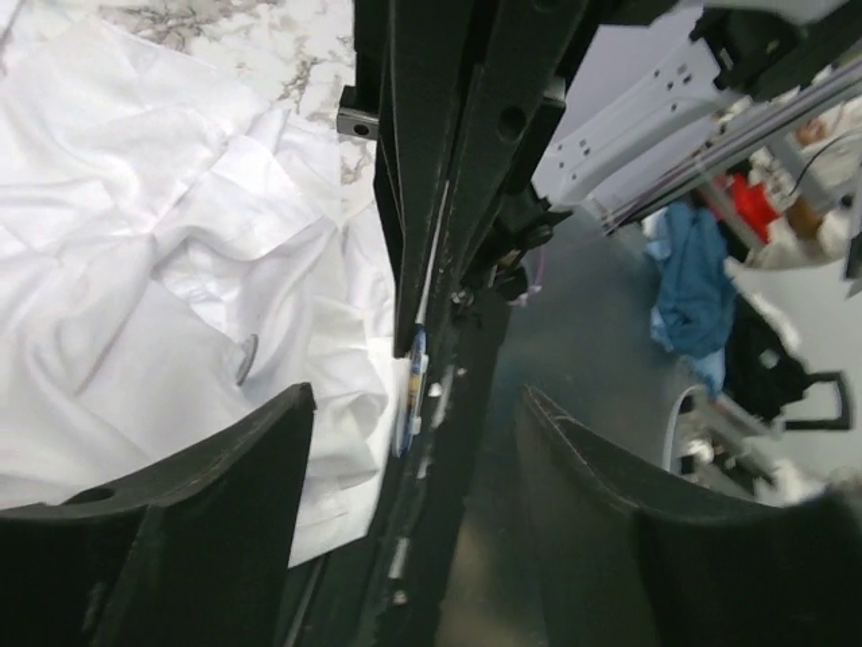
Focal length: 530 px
gap between jaw tips and the cloth located at [171, 228]?
(A) 50.8 centimeters
(B) 33.6 centimeters

B

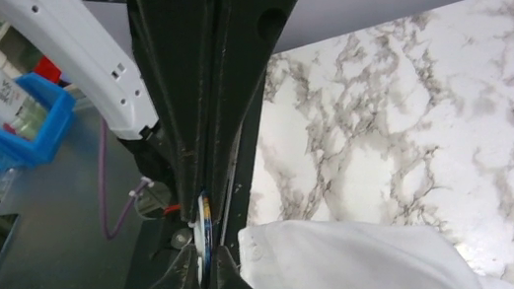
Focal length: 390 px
gap between jaw tips and the cloth located at [317, 270]?
(A) 26.7 centimeters
(B) 50.2 centimeters
(C) 14.2 centimeters
(D) 7.6 centimeters

C

